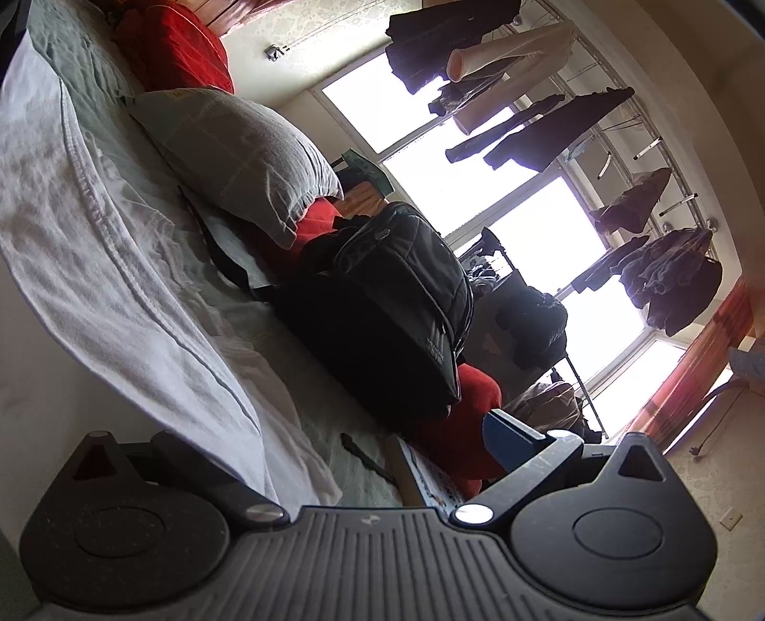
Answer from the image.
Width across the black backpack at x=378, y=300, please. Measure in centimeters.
About 30.9 cm
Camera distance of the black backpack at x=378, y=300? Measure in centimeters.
About 47.4 cm
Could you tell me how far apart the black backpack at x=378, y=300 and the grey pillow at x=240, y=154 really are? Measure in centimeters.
About 35.3 cm
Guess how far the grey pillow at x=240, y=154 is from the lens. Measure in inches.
About 20.8 in
